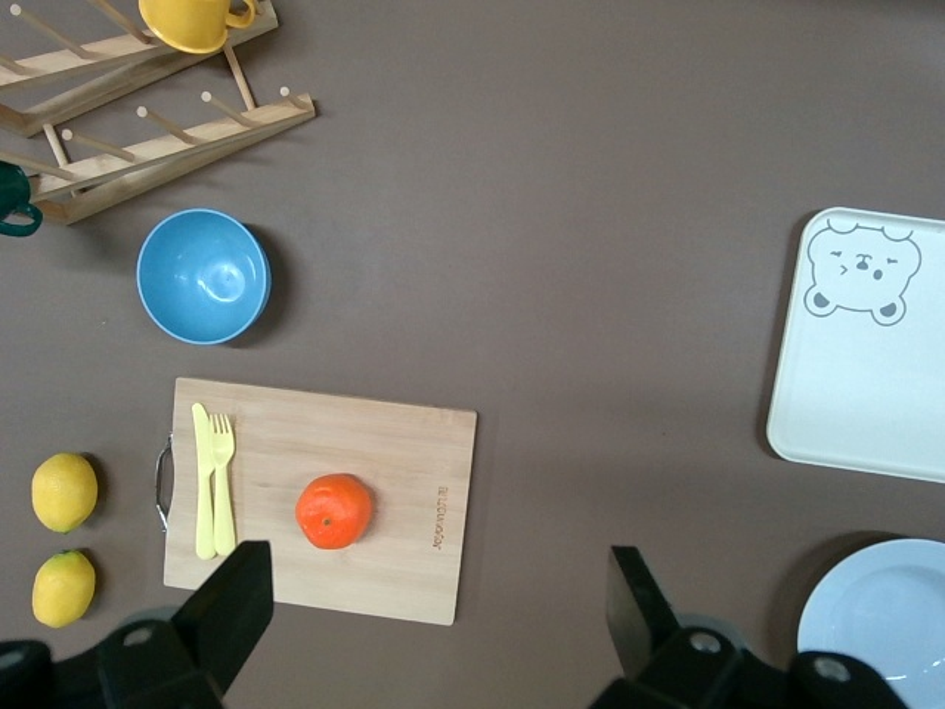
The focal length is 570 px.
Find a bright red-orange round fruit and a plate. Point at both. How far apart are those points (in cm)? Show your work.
Bright red-orange round fruit: pixel (332, 508), depth ≈ 56.3 cm
Plate: pixel (874, 612), depth ≈ 60.8 cm
Gap across the image ≈ 58.2 cm
Depth gap = 60.8 − 56.3 = 4.5 cm
Total distance = √(gap across the image² + depth gap²) = √(58.2² + 4.5²) = 58.4 cm
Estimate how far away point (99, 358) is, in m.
0.63
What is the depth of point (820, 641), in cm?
59.6
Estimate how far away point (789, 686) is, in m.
0.10
